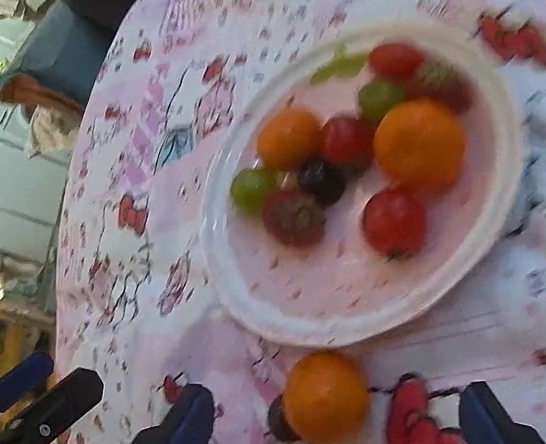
How much farther pixel <313, 25> is than pixel <496, 248> from the camera: 14.2 cm.
Comparing pixel <233, 35> and pixel <497, 313>, the smaller distance from the camera belongs to pixel <497, 313>.
distance from pixel <497, 313> to pixel <233, 35> is roughly 35.3 cm
The z-distance from the camera to pixel <361, 171> is 21.5 cm.
